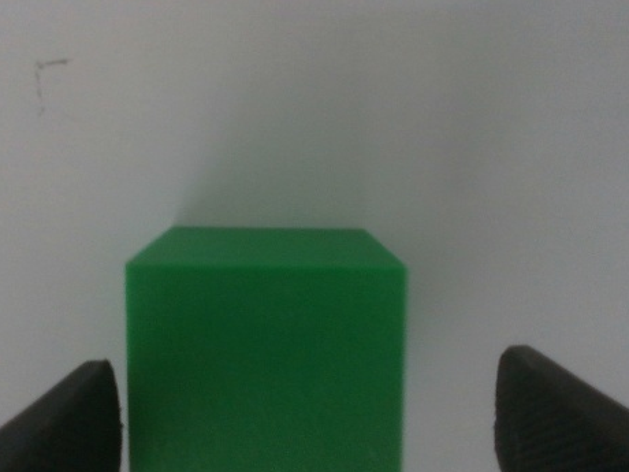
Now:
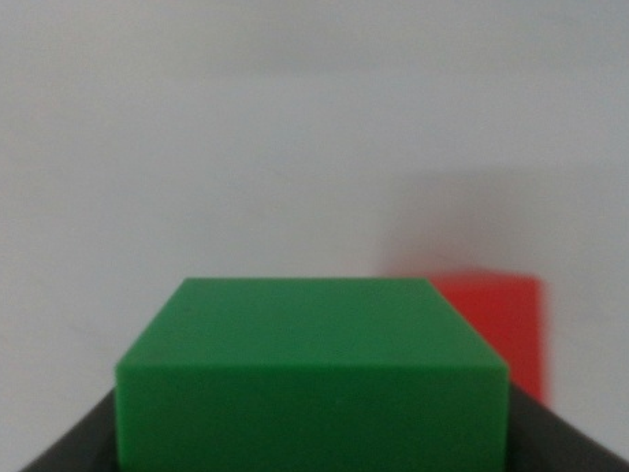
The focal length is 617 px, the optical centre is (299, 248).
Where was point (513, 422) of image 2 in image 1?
on the gripper
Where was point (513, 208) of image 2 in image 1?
out of view
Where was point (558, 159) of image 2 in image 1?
out of view
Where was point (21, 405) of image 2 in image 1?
out of view
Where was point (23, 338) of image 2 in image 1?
out of view
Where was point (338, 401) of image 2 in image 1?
moved
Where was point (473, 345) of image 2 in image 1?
on the gripper
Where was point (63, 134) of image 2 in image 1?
out of view
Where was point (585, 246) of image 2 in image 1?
out of view
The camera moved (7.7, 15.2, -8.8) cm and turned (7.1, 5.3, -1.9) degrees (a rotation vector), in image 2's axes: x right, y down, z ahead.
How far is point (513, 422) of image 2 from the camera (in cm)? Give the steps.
Match in image 1: it moves with the camera, so can't triangulate
Estimated depth ≈ 8.8 cm
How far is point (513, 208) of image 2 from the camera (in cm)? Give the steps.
Match in image 1: out of view, so can't triangulate
Estimated depth ≈ 27.4 cm
